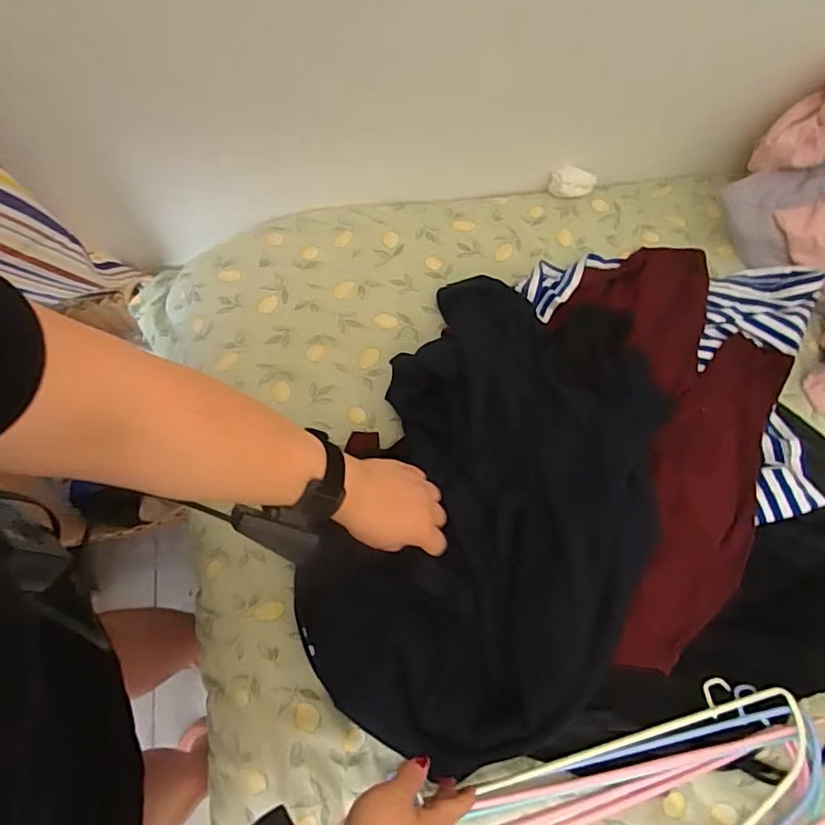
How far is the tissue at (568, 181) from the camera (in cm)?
69.8
